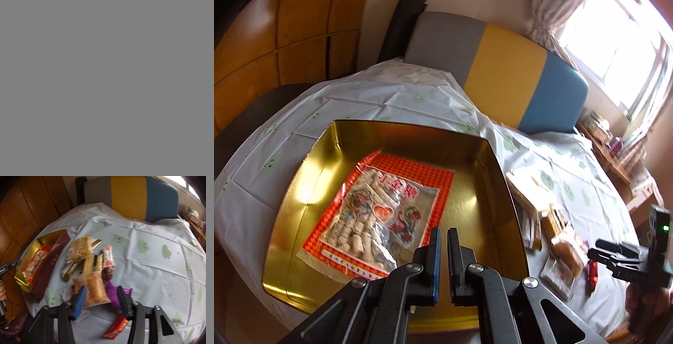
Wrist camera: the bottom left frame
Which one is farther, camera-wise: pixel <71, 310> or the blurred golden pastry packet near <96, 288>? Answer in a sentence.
Measured from the camera, the farther of pixel <71, 310> and the blurred golden pastry packet near <96, 288> is the blurred golden pastry packet near <96, 288>.
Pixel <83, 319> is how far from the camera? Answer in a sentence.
The distance from the camera to pixel <83, 319> is 14.7 centimetres.
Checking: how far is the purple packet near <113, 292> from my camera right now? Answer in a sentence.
Along the camera's viewing axis, the purple packet near <113, 292> is 15.2 centimetres out.
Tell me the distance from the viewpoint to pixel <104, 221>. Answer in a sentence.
The range from the camera to pixel <104, 221> is 33.6 centimetres.
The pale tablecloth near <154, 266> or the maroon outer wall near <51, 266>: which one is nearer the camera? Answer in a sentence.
Between the maroon outer wall near <51, 266> and the pale tablecloth near <154, 266>, the nearer to the camera turns out to be the pale tablecloth.
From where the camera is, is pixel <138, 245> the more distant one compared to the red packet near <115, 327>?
yes
